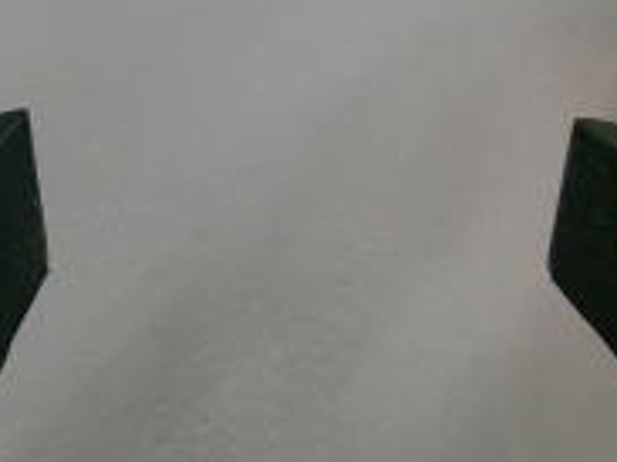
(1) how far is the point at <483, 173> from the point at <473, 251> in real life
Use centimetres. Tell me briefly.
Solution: Around 1.8 cm, point to point.
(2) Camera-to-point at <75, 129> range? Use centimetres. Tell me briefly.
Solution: Maybe 16.9 cm.
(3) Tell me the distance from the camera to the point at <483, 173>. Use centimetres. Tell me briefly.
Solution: Approximately 16.9 cm.
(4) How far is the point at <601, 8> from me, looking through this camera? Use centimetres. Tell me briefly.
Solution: 18.0 cm or so.
